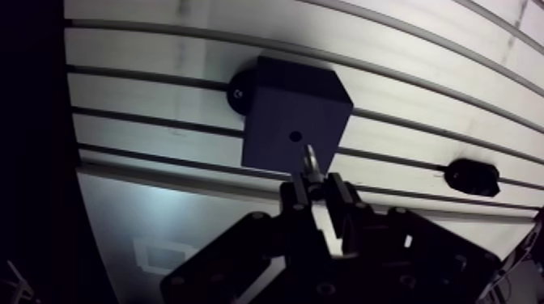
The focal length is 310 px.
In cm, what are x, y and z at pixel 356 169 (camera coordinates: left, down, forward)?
(-11.3, 1.7, 35.4)

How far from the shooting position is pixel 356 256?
0.347 feet

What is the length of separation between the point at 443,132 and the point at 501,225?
276mm

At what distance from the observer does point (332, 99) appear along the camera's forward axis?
225mm

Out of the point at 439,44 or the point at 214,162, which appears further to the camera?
the point at 214,162

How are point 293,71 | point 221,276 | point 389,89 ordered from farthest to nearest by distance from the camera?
point 389,89
point 293,71
point 221,276

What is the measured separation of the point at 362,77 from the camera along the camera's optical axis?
28.5 centimetres

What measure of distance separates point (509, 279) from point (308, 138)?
8.856 ft

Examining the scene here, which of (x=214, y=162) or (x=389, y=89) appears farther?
(x=214, y=162)

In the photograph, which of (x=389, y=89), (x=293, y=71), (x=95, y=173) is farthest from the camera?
(x=95, y=173)

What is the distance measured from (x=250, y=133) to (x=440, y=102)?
0.716 ft

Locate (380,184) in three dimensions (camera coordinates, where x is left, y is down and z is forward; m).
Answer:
(-0.151, 0.037, 0.368)

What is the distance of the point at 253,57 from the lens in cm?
27.4

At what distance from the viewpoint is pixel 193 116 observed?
1.015 ft

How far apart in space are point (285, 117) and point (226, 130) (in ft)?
0.359

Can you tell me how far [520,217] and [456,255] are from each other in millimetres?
546

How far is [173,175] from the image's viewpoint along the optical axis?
14.15 inches

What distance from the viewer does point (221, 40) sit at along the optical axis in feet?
0.870

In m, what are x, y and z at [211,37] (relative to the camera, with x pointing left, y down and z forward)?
(0.044, -0.108, 0.268)

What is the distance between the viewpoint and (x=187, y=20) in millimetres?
250

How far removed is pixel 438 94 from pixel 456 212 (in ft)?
0.741

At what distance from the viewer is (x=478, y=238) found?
43.8 centimetres

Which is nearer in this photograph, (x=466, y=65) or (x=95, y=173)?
(x=466, y=65)
